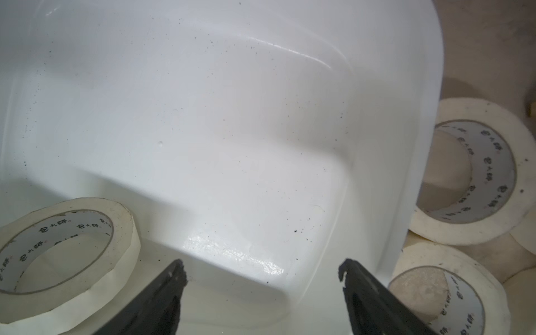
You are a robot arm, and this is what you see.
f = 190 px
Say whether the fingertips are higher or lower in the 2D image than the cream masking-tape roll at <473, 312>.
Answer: higher
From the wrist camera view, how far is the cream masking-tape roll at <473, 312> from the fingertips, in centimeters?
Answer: 20
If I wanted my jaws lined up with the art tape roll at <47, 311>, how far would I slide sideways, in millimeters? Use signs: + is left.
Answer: 168
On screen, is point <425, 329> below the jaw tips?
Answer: yes
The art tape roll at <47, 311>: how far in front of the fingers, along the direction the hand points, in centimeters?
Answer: 2
